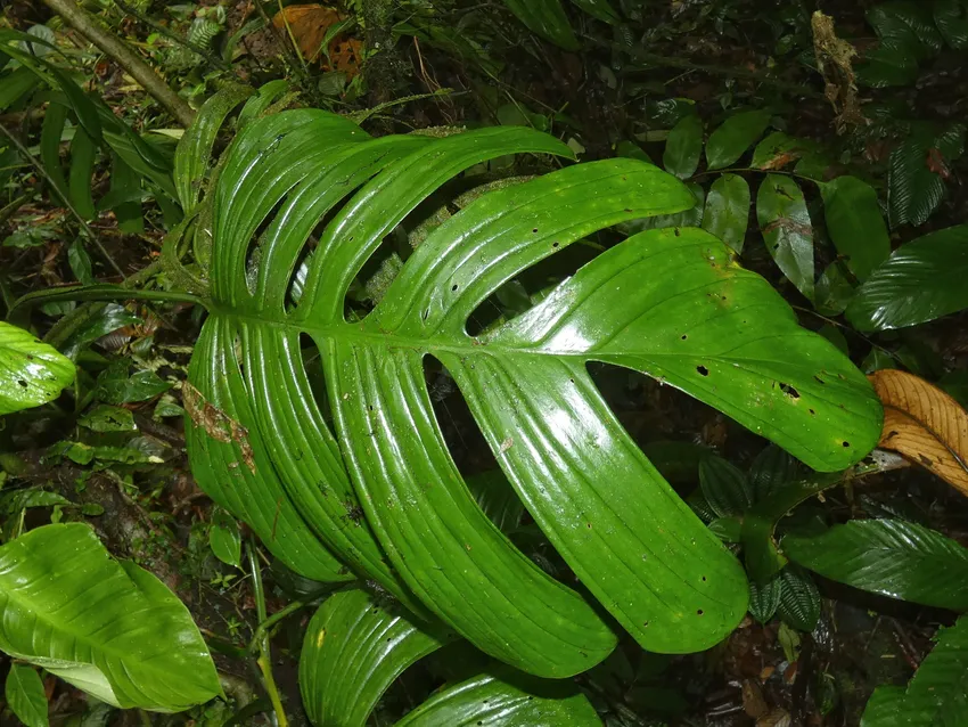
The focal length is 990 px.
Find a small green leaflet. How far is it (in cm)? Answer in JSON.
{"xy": [787, 229], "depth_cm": 89.2}
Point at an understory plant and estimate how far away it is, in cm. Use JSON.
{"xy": [509, 377], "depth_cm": 63.0}
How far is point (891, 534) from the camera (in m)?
0.826
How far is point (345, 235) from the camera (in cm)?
69.0
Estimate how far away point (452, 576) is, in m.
0.633
